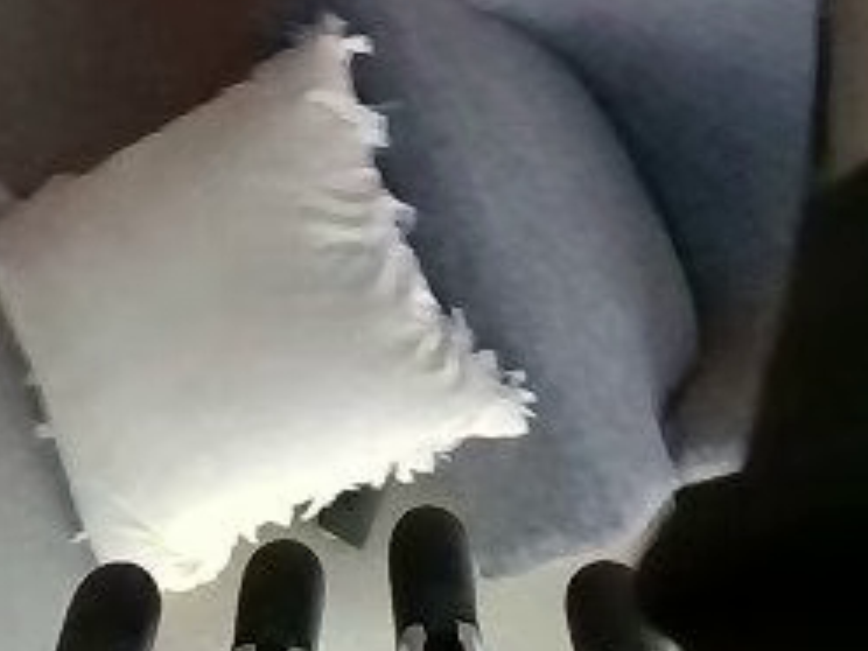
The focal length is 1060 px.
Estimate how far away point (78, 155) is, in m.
1.084
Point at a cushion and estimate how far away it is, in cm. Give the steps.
Location: (239, 344)
Edges: (151, 136), (324, 500)
Apparent span = sqrt((324 - 151)**2 + (500 - 136)**2) = 403 px
Physical span ~ 33.1 cm
Depth = focal length * physical span / apparent span = 1060 * 33.1 / 403 = 87.1 cm
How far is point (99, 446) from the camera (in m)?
0.852
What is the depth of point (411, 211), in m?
0.910
